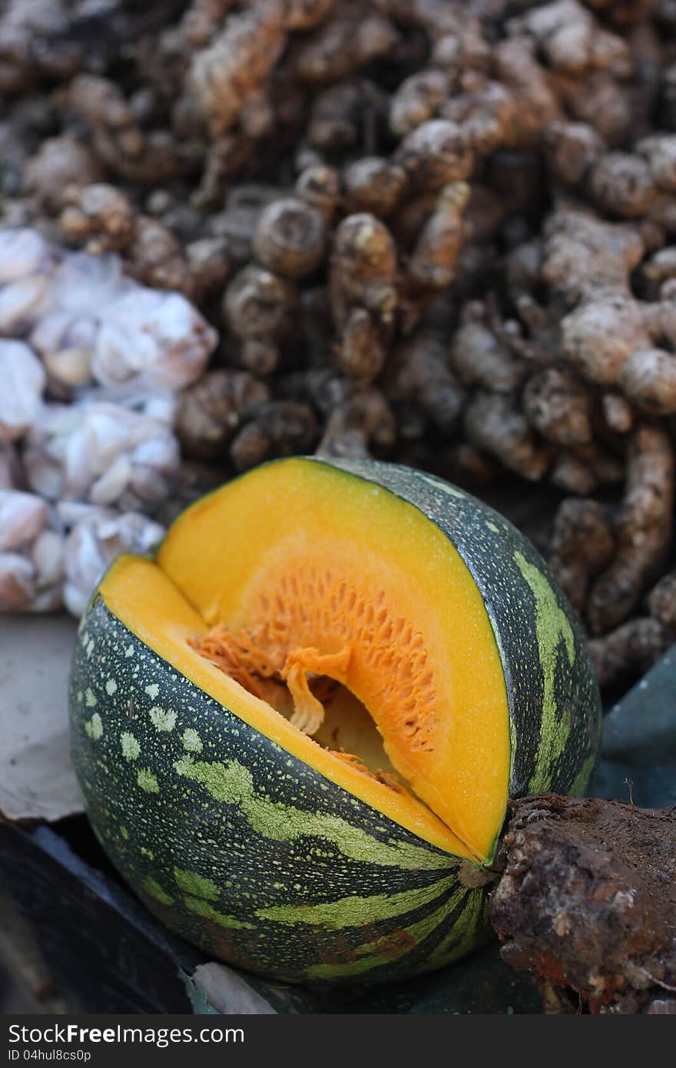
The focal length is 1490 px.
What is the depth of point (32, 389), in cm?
70.9
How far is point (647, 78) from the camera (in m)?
0.811
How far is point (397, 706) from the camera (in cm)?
52.6
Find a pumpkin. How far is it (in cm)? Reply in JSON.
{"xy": [327, 719], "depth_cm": 56.1}
